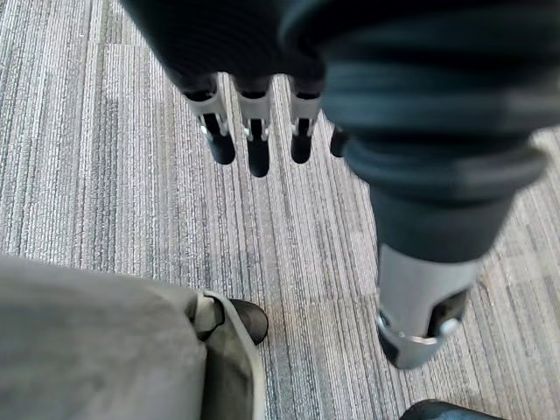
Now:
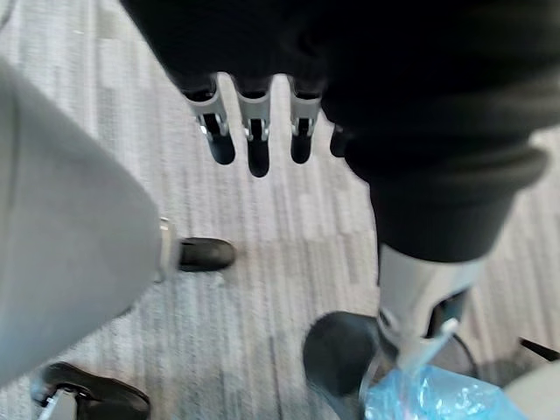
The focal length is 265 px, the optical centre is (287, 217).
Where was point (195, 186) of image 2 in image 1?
[217, 223]
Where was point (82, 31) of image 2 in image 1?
[83, 34]
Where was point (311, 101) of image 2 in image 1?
on the gripper
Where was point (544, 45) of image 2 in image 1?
on the gripper
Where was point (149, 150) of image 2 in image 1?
[158, 176]
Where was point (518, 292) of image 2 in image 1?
out of view
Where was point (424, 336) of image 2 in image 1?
on the gripper
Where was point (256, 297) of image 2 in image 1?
[301, 383]
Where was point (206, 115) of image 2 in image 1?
on the gripper
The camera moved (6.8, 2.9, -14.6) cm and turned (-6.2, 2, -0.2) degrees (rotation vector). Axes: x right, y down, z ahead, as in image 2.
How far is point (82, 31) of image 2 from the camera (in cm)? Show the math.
Same point in image 1: (83, 34)
Lens distortion: small
Corrected for the turn = (83, 34) rotated by (6.2, -2, 0.2) degrees = (49, -19)
Shift in y = -19 − 31 = -50 px
Pixels from centre = -19 − 217 = -236 px
Depth = (focal length × move down − pixels from centre × move ahead) / shift = (265 × 2.9 − (-236) × (-14.6)) / (-50) = (768.5 − 3445.6) / (-50) = -2677.1 / (-50) = 53.5 cm
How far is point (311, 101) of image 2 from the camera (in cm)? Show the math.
Same point in image 1: it moves with the camera, so can't triangulate
Depth ≈ 13.0 cm
